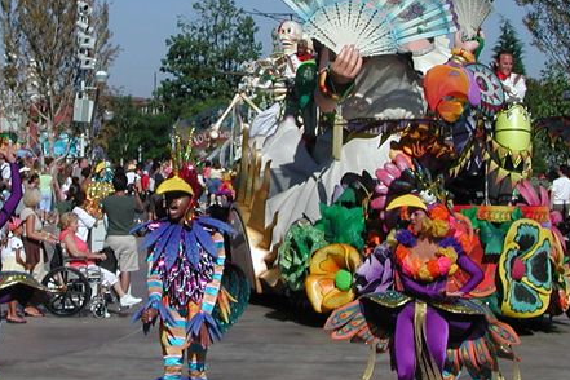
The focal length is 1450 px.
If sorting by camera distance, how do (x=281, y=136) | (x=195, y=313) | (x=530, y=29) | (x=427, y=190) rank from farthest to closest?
(x=530, y=29) → (x=281, y=136) → (x=427, y=190) → (x=195, y=313)

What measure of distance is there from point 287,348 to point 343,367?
1479mm

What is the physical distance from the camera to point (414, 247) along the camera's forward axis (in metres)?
9.35

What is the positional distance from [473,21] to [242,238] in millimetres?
3727

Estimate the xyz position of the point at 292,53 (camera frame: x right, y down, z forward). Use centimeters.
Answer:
(10, -179, 1903)

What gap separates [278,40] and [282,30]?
242 centimetres

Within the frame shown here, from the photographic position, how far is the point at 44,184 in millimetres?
26453

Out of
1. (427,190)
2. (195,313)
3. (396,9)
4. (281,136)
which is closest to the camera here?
(195,313)

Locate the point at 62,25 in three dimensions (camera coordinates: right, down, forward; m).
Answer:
(-7.14, -5.29, 46.31)

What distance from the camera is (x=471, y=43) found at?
16.4 meters

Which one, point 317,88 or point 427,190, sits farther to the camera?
point 317,88

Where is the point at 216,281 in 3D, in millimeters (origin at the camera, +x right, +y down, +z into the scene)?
(-427, 567, 9059)

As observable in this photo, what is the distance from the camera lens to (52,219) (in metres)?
25.5

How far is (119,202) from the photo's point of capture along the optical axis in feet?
59.8

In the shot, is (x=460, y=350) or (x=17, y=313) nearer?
(x=460, y=350)

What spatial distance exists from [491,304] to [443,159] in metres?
1.66

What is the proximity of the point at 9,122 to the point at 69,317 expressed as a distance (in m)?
30.6

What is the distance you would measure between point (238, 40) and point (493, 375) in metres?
53.8

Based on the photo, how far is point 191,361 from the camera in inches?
354

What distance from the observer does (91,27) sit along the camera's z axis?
4466 centimetres

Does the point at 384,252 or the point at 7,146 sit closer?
the point at 384,252

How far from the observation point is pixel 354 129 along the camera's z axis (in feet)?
52.3

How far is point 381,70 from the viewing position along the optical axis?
52.0 ft
